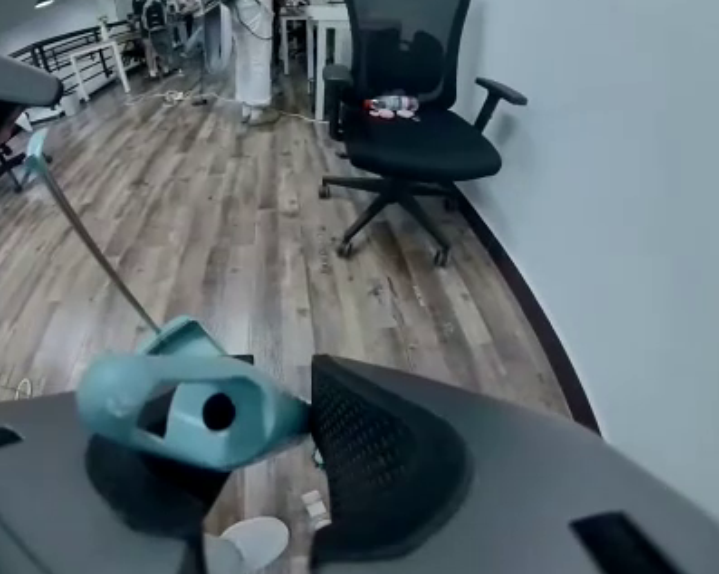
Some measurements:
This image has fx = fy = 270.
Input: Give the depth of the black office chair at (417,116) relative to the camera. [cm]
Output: 94.1 centimeters
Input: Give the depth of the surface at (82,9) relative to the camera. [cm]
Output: 180.3 centimeters
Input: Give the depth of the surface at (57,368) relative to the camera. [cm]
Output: 56.5 centimeters
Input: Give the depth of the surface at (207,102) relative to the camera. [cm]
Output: 190.1 centimeters
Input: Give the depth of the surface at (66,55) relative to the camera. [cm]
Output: 126.2 centimeters
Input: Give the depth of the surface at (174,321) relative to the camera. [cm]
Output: 69.2 centimeters
